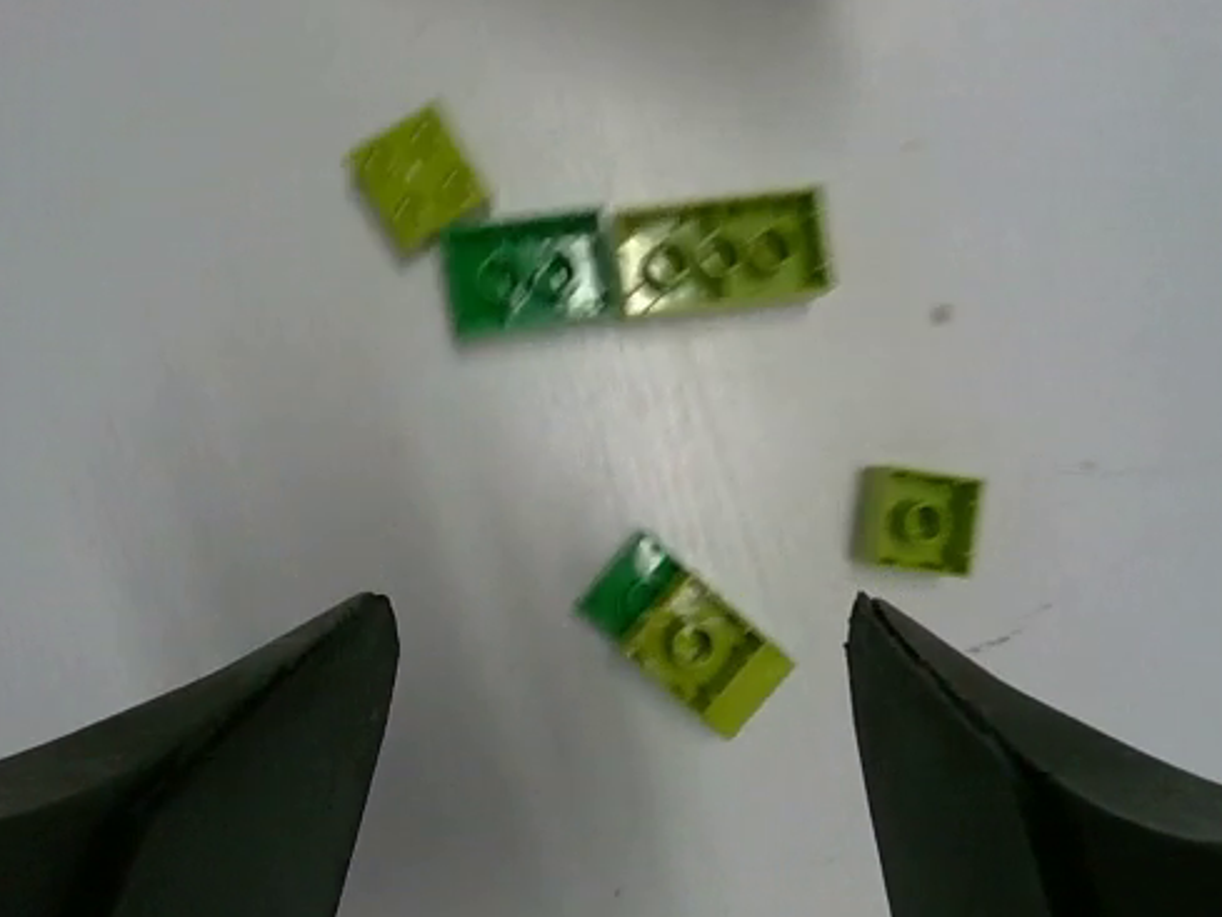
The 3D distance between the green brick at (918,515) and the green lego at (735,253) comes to 100 millimetres.
